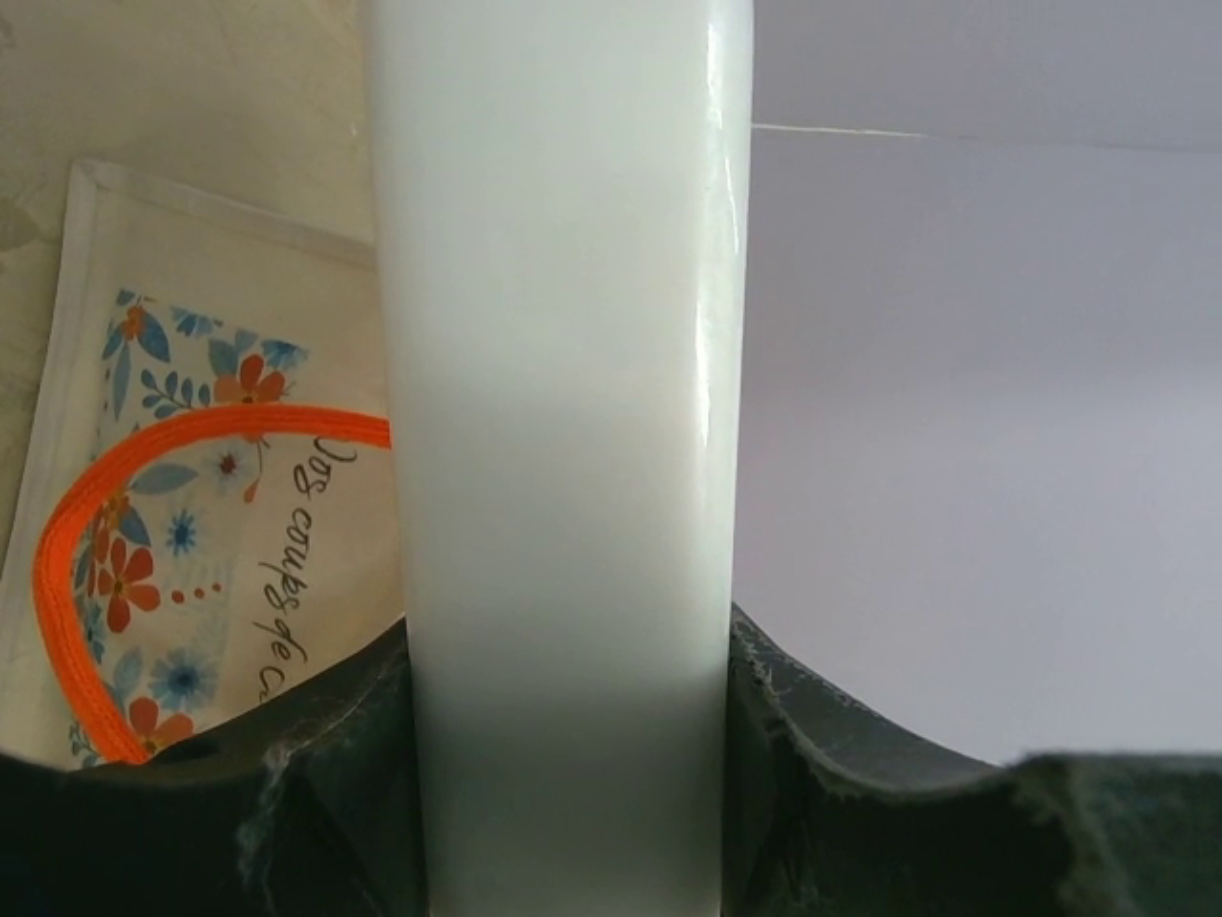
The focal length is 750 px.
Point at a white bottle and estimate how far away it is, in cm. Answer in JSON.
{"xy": [562, 142], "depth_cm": 8.1}
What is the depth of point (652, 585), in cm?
9.4
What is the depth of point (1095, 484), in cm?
65.2
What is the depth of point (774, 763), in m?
0.07
